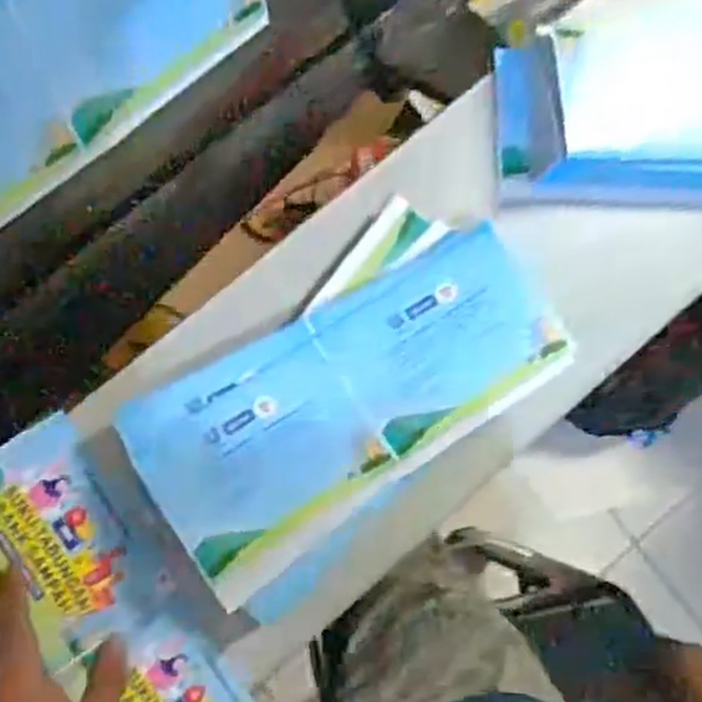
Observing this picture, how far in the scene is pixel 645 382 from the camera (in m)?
1.401

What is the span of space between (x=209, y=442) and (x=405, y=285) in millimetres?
180

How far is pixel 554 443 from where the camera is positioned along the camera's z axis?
4.493 feet

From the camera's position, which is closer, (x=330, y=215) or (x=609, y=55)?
(x=330, y=215)

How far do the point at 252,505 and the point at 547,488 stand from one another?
904 millimetres

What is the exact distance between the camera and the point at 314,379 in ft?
1.907

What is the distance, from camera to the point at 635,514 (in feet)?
4.594

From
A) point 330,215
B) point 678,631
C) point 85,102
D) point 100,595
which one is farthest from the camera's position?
point 678,631

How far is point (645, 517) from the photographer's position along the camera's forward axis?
1.401 m

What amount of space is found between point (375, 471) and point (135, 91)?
0.290m

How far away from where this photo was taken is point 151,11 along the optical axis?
50.1cm

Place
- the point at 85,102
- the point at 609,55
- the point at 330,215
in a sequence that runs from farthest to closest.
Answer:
1. the point at 609,55
2. the point at 330,215
3. the point at 85,102

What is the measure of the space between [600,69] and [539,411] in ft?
2.084

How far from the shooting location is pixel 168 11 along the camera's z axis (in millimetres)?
509

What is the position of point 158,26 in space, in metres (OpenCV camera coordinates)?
(-0.118, -0.191, 0.509)

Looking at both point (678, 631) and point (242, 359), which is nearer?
point (242, 359)

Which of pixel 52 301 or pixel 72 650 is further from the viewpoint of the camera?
pixel 52 301

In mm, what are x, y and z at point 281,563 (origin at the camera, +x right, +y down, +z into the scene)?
(-50, 148, 563)

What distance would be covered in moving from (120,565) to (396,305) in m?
0.269

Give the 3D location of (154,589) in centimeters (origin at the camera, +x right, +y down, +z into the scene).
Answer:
(-14.1, 17.1, 56.7)

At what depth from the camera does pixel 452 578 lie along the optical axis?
0.686 m

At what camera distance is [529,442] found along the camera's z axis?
135.1 cm

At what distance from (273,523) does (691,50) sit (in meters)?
0.563
